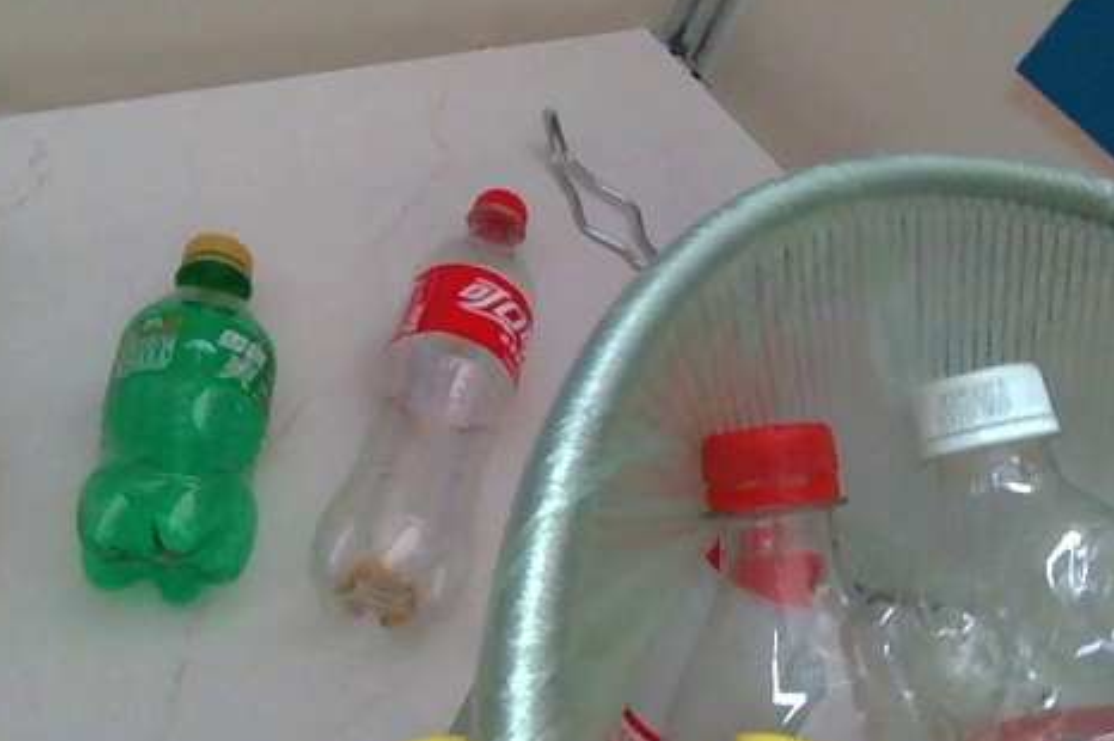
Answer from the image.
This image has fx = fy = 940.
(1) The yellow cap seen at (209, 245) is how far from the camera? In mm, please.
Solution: around 408 mm
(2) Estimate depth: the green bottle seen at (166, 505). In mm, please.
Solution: around 322 mm
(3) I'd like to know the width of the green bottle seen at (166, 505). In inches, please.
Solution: around 2.2 in
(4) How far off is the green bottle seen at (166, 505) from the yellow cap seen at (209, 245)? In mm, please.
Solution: around 139 mm
